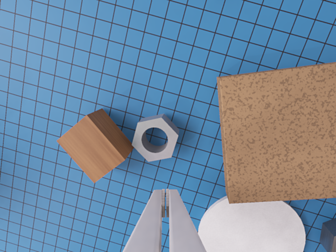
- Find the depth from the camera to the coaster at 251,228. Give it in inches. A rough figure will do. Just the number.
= 8
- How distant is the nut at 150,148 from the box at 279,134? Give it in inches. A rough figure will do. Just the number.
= 4
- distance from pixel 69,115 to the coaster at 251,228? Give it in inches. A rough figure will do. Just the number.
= 7
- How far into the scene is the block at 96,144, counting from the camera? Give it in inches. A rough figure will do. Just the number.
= 7
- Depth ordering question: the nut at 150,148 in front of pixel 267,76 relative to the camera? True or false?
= false
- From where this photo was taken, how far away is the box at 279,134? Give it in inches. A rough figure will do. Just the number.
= 6
